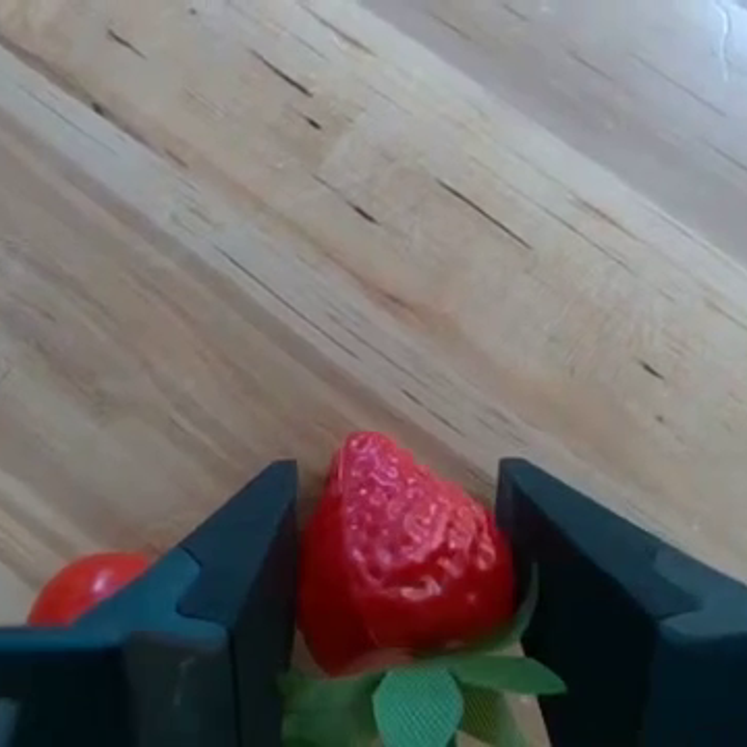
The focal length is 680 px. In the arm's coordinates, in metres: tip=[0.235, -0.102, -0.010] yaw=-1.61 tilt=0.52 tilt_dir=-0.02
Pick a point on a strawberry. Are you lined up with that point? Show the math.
Strawberry: pixel (397, 544)
Where the gripper would land: (405, 491)
Error right in the picture ~ -0.003 m
Error up in the picture ~ -0.006 m
Picture right, in the arm's axes = (cos(yaw), sin(yaw)) = (cos(-1.61), sin(-1.61)) = (-0.039, -0.999)
Picture up, in the arm's axes = (-sin(yaw), cos(yaw)) = (0.999, -0.039)
Move = error right * picture right + error up * picture up = -0.003 * (-0.039, -0.999) + (-0.006) * (0.999, -0.039) = (-0.006, 0.003) m
Target = tip + move = (0.235, -0.102) + (-0.006, 0.003) = (0.229, -0.099) m
Distance to move = sqrt((-0.006)**2 + 0.003**2) = 0.007 m
Lined up (within 0.02 m)? 0.007 < 0.02, so yes
